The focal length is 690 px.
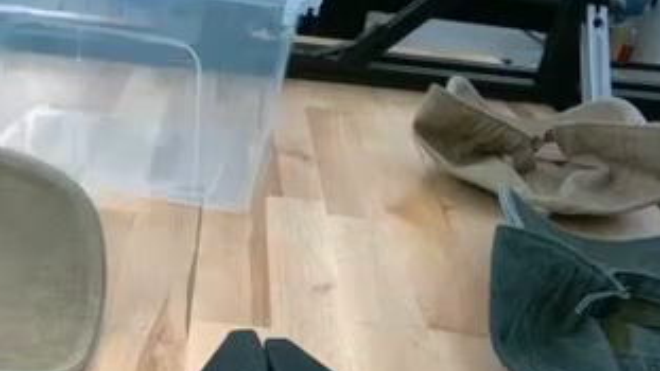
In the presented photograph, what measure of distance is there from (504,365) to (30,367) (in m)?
0.250

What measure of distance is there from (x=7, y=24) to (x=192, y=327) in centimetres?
27.9

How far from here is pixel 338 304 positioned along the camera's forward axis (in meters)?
0.410

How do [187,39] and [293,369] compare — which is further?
[187,39]

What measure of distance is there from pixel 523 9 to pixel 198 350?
32.73 inches

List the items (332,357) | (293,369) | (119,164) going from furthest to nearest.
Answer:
(119,164), (332,357), (293,369)

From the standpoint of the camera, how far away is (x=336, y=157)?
0.636 metres

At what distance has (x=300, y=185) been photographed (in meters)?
0.563

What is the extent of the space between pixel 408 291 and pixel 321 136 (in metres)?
0.267

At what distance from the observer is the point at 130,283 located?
15.43 inches

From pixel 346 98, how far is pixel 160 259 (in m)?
0.419

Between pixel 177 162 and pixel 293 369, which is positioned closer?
pixel 293 369

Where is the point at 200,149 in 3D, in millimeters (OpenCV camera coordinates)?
(-94, -26, 493)

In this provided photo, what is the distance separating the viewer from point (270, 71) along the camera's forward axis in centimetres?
47.6

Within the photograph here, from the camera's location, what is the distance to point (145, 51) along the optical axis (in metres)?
0.460

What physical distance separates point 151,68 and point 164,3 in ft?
0.158

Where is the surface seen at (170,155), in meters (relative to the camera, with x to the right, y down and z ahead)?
(-0.118, -0.022, 0.499)

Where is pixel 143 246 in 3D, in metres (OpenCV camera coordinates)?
(-0.121, 0.039, 0.433)

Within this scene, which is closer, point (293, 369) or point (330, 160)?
point (293, 369)

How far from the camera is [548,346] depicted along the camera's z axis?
0.409m

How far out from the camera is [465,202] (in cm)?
59.6

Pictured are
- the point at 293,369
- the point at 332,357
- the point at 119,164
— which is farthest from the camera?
the point at 119,164

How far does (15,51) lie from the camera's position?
0.492 metres
